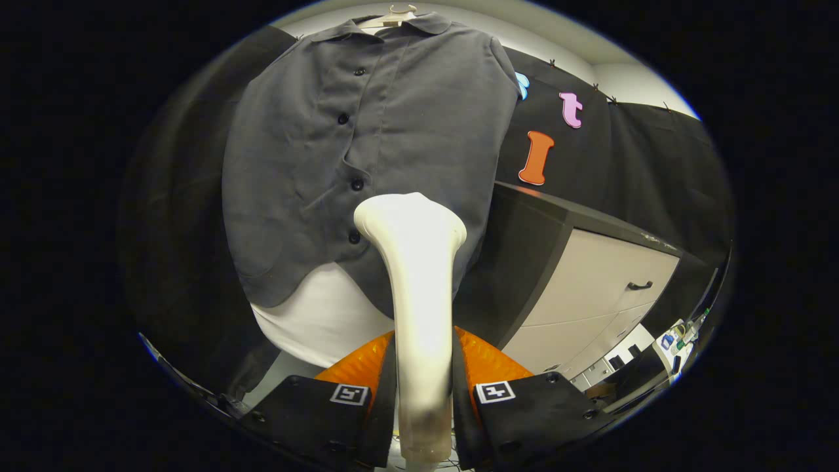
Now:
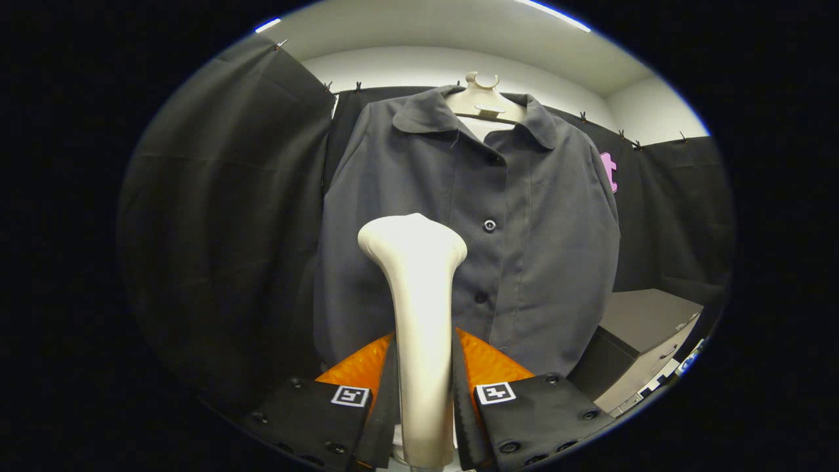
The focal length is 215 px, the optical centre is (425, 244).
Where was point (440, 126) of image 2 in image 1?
[341, 33]
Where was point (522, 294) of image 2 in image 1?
[383, 123]
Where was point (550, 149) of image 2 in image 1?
[435, 34]
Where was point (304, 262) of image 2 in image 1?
hidden
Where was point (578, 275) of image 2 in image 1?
[453, 113]
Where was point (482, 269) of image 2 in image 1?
[345, 105]
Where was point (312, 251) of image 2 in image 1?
hidden
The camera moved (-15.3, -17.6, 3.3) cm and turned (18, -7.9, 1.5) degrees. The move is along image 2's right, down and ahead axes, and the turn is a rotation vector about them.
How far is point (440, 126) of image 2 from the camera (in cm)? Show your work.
In image 1: (341, 33)
Lens distortion: too large to triangulate
Depth ≈ 25.7 cm
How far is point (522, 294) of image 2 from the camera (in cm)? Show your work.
In image 1: (383, 123)
Lens distortion: too large to triangulate
Depth ≈ 26.0 cm
